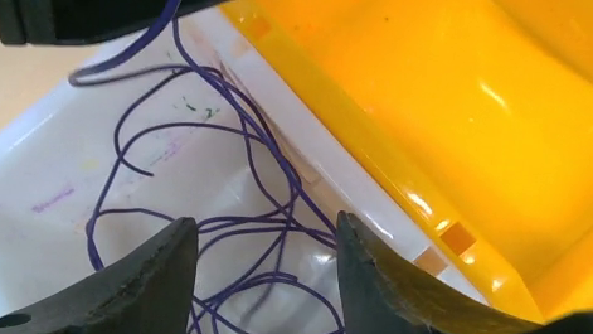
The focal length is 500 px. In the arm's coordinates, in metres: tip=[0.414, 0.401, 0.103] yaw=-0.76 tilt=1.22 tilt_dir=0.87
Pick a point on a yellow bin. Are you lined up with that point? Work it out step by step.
Yellow bin: pixel (491, 54)
Going straight down, the gripper lands at: (300, 261)
Gap right in the picture ~ 0.090 m
Gap up in the picture ~ 0.087 m
Picture right, in the arm's axes = (cos(yaw), sin(yaw)) = (cos(-0.76), sin(-0.76)) = (0.725, -0.689)
Picture up, in the arm's axes = (-sin(yaw), cos(yaw)) = (0.689, 0.725)
Move = gap right * picture right + gap up * picture up = 0.090 * (0.725, -0.689) + 0.087 * (0.689, 0.725) = (0.125, 0.001) m
Goal = tip + move = (0.414, 0.401) + (0.125, 0.001) = (0.539, 0.402) m
Length of the move = sqrt(0.125**2 + 0.001**2) = 0.125 m
Lined up (within 0.02 m)? 0.125 >= 0.02, so no
